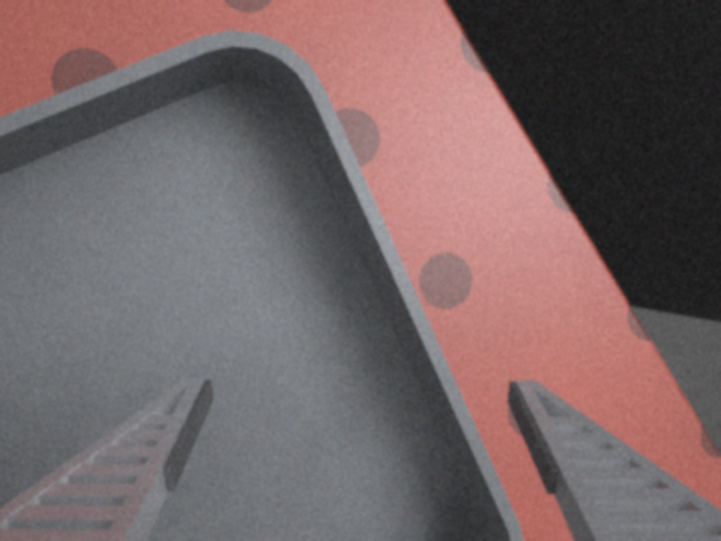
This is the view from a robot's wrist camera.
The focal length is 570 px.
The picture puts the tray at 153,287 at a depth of 17.2 cm.
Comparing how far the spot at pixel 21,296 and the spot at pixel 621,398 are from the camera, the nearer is the spot at pixel 21,296.
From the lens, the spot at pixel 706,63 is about 55.5 cm away.
